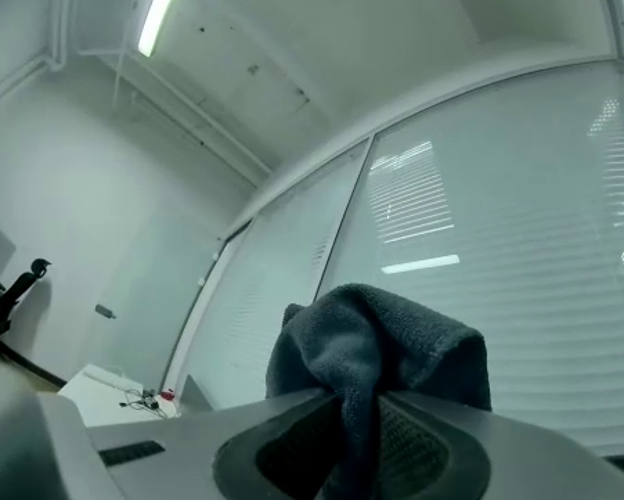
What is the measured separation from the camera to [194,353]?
4.039 feet

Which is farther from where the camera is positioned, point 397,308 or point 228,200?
point 228,200

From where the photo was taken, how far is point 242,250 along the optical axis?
1648mm

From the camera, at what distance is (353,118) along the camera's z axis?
162.8 cm

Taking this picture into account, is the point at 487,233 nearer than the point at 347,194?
Yes

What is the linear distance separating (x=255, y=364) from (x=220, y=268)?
5.409ft

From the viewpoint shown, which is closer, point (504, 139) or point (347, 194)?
point (504, 139)

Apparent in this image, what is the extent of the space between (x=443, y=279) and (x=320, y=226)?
572 millimetres

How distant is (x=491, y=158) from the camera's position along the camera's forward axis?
1.312ft

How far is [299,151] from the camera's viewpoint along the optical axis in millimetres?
2482

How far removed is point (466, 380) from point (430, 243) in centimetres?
39.0

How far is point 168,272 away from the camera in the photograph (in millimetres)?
2330

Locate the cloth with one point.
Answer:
(375, 345)

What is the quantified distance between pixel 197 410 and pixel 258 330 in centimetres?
47.5

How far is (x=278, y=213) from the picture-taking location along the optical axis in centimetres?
145.3

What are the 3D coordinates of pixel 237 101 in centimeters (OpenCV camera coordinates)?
(-103.8, -195.2, 254.7)

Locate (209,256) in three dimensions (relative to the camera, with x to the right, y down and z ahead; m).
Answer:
(-1.332, 0.065, 2.689)

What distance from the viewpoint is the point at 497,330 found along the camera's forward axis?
215mm
